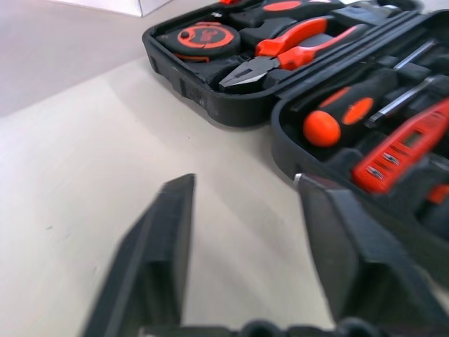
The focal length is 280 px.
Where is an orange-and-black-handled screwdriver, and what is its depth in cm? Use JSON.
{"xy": [332, 126], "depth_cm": 15.7}
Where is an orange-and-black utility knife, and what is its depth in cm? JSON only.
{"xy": [303, 10], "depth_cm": 25.8}
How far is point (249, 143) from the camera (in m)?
0.18
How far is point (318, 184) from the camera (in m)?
0.09
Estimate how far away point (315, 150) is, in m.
0.16
